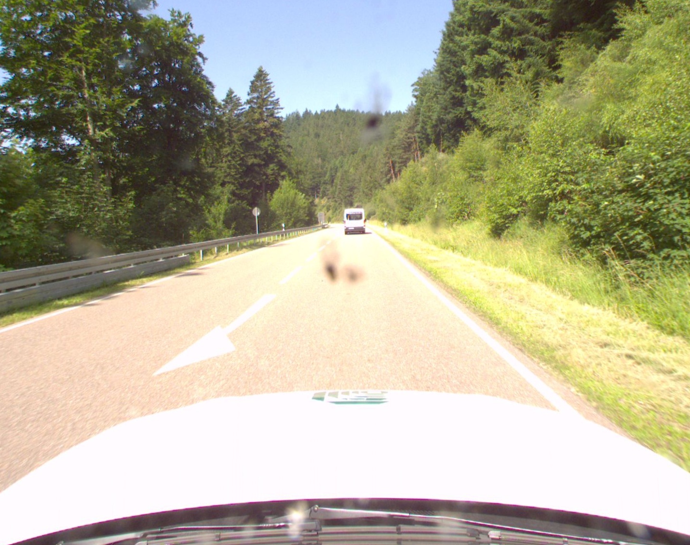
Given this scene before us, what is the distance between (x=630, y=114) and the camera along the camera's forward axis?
37.5 ft

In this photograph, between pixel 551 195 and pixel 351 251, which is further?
pixel 351 251

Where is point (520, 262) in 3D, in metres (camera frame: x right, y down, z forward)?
(4.38, -0.27, 11.72)

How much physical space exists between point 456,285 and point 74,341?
286 inches

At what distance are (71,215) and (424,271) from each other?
12197mm

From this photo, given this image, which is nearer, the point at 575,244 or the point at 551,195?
the point at 575,244

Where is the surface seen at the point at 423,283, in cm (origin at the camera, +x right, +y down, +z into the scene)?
(183, 21, 1102)

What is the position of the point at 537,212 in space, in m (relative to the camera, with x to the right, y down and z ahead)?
(6.16, -1.93, 14.84)

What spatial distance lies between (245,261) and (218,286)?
6940 mm

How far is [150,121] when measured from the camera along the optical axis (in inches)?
1568

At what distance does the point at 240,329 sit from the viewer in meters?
6.84

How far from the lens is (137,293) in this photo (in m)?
10.5

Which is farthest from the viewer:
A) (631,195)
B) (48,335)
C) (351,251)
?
(351,251)

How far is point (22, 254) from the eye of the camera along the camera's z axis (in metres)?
10.9

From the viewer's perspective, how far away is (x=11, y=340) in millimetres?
6445

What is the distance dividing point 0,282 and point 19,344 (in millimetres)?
2985

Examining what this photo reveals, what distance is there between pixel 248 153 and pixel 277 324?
71.6 metres

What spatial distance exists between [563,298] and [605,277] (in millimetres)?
889

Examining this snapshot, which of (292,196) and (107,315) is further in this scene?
(292,196)

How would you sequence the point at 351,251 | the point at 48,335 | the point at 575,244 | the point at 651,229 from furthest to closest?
the point at 351,251
the point at 575,244
the point at 651,229
the point at 48,335

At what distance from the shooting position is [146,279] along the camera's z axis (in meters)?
13.1

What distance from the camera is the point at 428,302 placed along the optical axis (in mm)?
8520

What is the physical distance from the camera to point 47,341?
6367 millimetres
